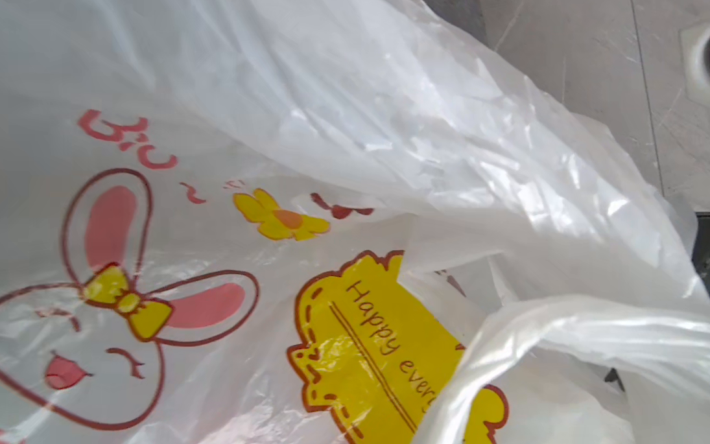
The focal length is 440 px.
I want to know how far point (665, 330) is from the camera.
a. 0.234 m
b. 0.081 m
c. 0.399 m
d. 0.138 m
b
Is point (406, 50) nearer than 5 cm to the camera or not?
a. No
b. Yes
a
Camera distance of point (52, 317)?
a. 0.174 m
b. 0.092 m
a
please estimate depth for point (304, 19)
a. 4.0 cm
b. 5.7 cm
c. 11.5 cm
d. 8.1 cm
d
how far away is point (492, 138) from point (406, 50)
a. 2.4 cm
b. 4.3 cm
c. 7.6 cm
a
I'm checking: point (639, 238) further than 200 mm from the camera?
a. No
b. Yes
a
